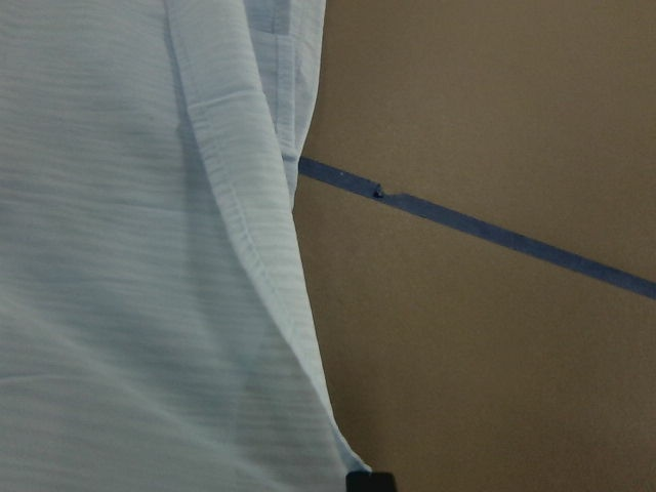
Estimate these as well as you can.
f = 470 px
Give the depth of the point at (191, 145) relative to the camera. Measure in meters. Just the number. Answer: 0.207
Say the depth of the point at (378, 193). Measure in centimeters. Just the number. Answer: 23.1
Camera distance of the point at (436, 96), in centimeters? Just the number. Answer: 26.9
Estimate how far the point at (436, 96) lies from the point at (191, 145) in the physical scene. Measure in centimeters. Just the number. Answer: 14.2
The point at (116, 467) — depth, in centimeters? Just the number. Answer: 15.8
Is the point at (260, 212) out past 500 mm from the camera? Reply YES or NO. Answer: NO
